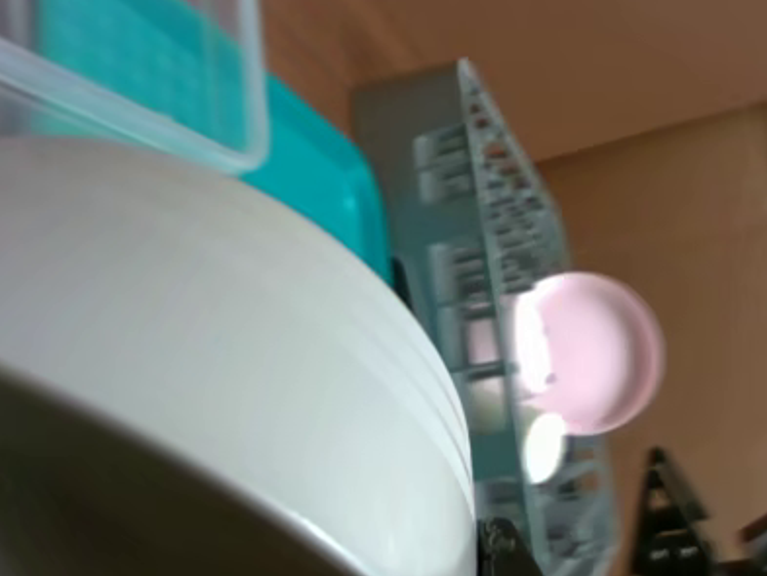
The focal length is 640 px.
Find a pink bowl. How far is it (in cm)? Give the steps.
Location: (588, 327)
Endpoints: (572, 274), (610, 429)
Size in the image = sqrt((610 - 572)^2 + (429 - 274)^2) = 160 px
Physical size: about 18.0 cm
Distance from the camera = focal length * physical size / size in the image = 640 * 18.0 / 160 = 72.0 cm
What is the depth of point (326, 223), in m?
0.453
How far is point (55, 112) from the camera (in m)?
0.136
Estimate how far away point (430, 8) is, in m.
0.707
